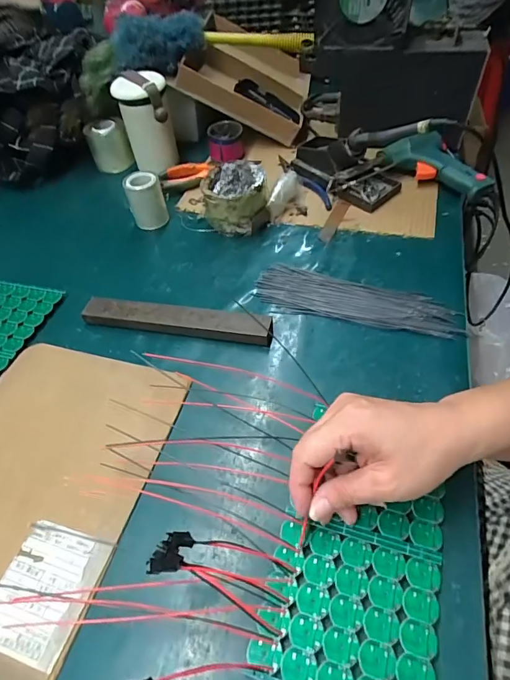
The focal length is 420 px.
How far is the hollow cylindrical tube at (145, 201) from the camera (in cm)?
58.0
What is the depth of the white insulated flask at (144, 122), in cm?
63.8
